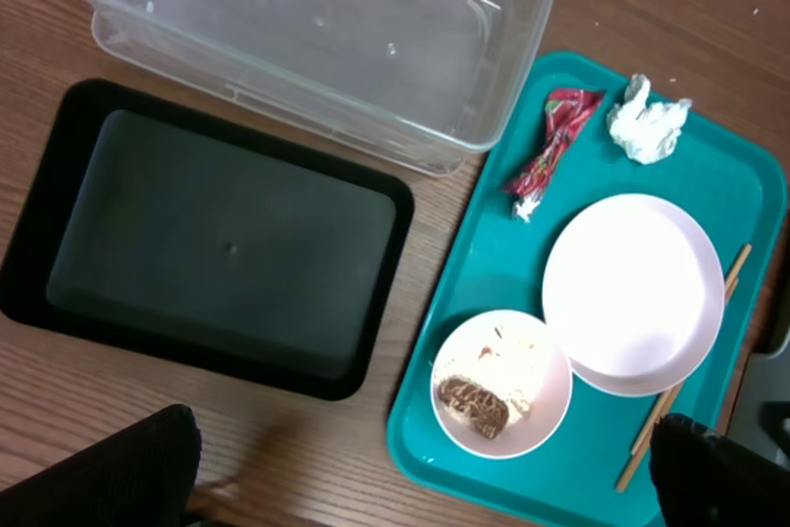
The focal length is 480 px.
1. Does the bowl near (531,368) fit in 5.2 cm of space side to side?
no
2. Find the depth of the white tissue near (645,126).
around 42.8 cm
